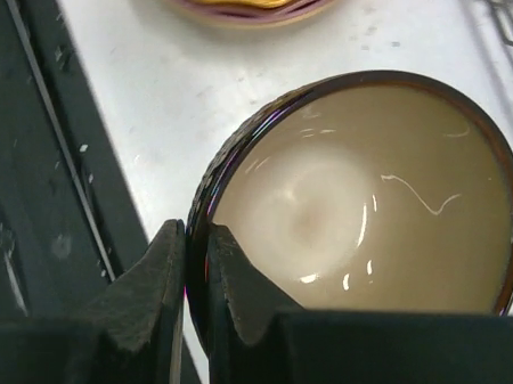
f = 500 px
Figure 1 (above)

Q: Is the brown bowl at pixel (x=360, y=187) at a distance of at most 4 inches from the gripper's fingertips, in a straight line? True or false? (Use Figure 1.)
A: True
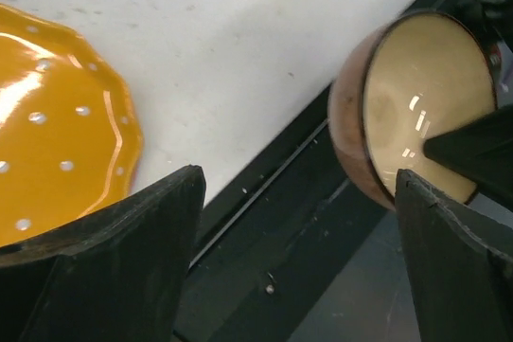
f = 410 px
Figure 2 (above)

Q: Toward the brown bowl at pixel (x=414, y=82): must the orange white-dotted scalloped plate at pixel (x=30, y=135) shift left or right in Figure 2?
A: Right
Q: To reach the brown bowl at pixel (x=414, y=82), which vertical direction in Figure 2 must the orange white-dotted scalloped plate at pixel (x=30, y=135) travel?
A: Up
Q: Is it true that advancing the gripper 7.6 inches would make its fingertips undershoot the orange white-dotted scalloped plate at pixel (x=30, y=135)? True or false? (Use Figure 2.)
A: False
